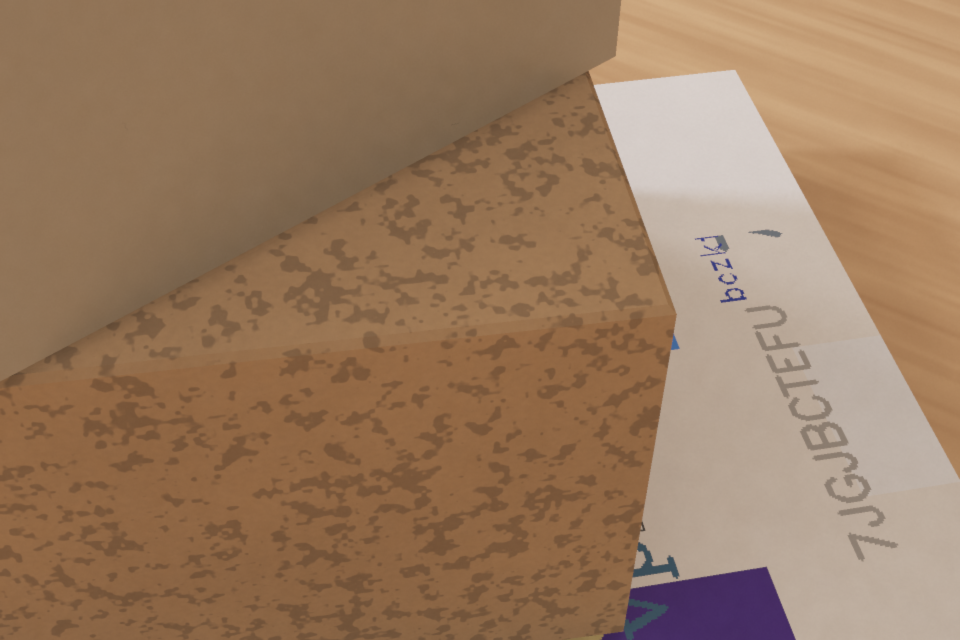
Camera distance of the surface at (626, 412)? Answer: around 143 mm
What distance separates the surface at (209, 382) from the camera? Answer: around 129 mm
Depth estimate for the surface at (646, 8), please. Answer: around 319 mm
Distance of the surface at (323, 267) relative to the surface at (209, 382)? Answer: around 17 mm
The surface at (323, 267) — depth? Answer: around 136 mm
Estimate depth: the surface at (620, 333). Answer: around 133 mm
